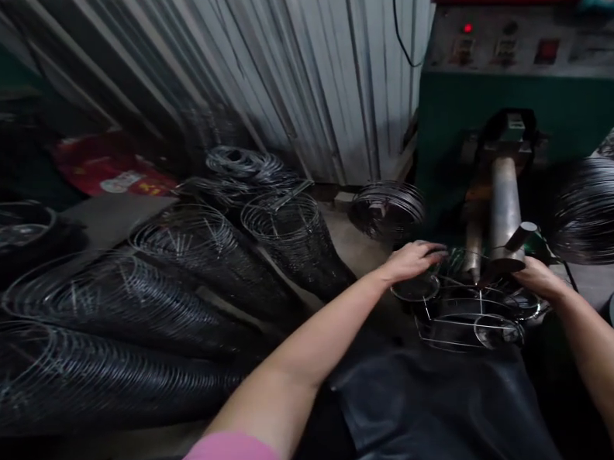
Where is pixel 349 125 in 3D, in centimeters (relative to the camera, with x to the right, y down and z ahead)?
(19.1, -61.0, 116.2)

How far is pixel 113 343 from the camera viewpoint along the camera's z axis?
648 mm

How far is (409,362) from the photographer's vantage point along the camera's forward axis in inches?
15.80

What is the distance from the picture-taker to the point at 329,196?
1605 mm

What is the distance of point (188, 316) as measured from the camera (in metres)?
0.790

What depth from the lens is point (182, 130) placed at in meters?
1.496

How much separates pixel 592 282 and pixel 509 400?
44.7 cm

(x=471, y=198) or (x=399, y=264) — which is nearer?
(x=399, y=264)

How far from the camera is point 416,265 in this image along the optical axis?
332 millimetres

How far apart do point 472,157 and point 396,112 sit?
0.753 metres

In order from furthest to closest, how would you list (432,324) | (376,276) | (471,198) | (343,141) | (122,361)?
(343,141) > (432,324) > (122,361) > (471,198) > (376,276)

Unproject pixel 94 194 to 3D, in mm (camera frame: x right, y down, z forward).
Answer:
(-836, -181, 1482)

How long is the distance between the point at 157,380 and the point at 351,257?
3.097ft

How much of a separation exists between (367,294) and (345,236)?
108.1 centimetres

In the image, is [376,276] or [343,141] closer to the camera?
[376,276]

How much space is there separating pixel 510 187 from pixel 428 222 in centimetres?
32.2

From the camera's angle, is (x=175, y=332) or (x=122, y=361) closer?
(x=122, y=361)

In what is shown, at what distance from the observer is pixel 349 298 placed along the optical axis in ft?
1.039

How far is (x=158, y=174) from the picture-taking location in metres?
1.636

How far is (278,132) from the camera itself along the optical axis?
1.383 m

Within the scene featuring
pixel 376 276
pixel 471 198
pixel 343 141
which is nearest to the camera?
pixel 376 276

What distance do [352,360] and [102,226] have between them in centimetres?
126.9

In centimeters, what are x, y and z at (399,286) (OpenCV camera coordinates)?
(33.9, 28.9, 88.2)
